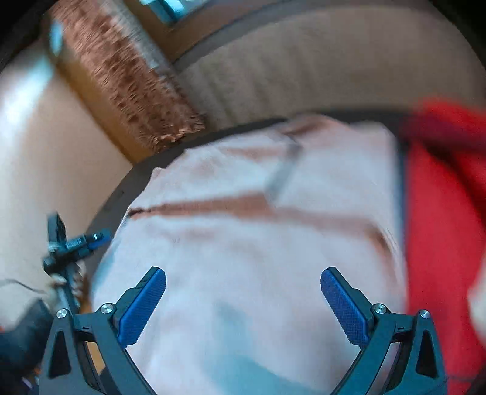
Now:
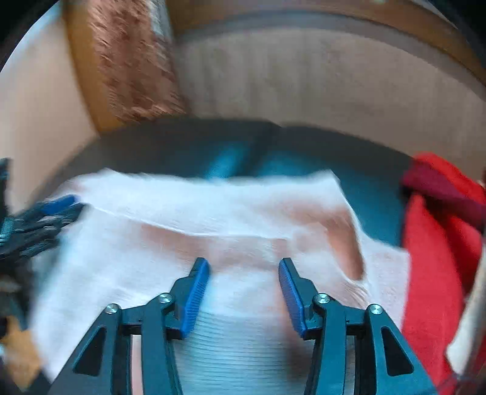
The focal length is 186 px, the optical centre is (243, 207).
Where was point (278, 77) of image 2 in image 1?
[279, 73]
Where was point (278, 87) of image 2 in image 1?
[282, 82]
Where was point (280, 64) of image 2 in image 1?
[276, 61]
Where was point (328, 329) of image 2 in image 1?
on the gripper
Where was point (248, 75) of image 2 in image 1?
[250, 79]
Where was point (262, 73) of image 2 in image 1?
[263, 74]
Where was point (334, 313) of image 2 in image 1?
on the gripper
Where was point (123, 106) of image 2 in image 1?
[147, 138]
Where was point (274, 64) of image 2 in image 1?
[271, 62]
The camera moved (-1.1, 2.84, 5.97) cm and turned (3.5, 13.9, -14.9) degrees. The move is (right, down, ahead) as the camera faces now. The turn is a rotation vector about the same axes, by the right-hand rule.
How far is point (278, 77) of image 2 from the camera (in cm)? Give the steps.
Match in image 1: (279, 73)
Lens distortion: too large to triangulate
Estimated depth ≈ 44.8 cm
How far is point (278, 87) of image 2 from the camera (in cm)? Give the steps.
Match in image 1: (282, 82)
Lens distortion: too large to triangulate
Estimated depth ≈ 47.0 cm
